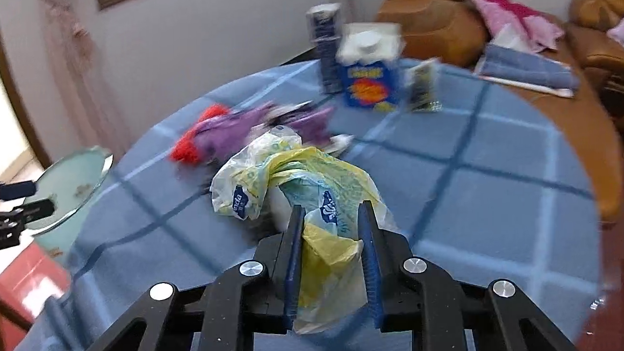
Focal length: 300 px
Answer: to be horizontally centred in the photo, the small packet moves left.
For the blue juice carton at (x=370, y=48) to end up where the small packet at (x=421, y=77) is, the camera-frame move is 8.8 cm right, 2.0 cm down and 6.9 cm forward.
